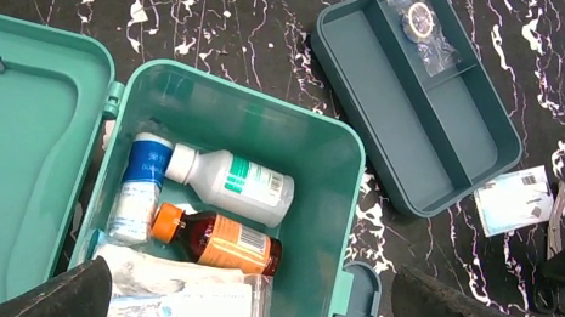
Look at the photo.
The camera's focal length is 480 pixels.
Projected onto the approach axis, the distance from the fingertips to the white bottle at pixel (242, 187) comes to 16.9 centimeters.
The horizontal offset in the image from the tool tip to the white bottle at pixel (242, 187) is 0.8 centimeters left.
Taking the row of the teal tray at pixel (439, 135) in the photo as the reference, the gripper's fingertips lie below it.
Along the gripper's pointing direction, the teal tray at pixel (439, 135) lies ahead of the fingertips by 27.7 centimeters.
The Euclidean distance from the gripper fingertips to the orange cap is 21.9 centimeters.
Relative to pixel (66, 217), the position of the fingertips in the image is lower.
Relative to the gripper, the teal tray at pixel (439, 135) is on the right.
